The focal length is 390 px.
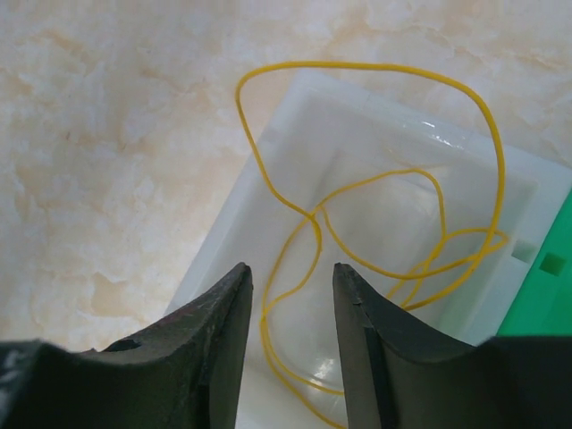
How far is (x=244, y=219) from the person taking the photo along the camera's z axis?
0.173m

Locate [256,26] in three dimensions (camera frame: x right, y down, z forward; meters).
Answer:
(-0.021, -0.136, 0.280)

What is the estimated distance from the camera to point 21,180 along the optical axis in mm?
320

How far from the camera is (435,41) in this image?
23.9 centimetres

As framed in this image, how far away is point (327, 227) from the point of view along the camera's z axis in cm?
23.6

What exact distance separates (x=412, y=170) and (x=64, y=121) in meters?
0.276

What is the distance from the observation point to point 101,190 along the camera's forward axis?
0.294 m

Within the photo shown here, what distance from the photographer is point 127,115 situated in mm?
299

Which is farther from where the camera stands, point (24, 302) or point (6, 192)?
point (6, 192)

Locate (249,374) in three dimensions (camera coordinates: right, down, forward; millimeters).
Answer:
(-22, 97, 234)

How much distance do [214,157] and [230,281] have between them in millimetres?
164

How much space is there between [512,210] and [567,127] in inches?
4.07

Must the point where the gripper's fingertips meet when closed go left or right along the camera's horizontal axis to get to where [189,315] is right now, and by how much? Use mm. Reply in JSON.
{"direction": "left", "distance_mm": 26}

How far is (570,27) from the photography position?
0.710 ft

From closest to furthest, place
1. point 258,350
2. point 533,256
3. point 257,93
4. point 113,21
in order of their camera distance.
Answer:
point 533,256 < point 258,350 < point 257,93 < point 113,21

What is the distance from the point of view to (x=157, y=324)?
0.090 m

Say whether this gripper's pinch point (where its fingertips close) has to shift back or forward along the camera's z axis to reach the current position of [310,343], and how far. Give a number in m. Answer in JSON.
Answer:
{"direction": "forward", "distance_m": 0.077}

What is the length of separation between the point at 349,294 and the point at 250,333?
146 mm

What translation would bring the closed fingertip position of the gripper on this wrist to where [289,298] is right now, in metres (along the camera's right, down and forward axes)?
(-0.001, 0.030, 0.086)

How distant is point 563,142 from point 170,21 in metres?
0.285

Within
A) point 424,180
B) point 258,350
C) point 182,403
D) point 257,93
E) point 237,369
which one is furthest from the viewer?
point 257,93

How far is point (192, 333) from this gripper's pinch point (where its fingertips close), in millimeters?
72

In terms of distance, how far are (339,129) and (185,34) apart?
180 millimetres

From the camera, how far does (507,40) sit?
22.6 centimetres

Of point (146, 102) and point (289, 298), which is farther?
point (146, 102)

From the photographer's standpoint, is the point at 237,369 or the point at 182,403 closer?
the point at 182,403

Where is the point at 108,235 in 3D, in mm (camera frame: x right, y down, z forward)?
(-128, 15, 285)
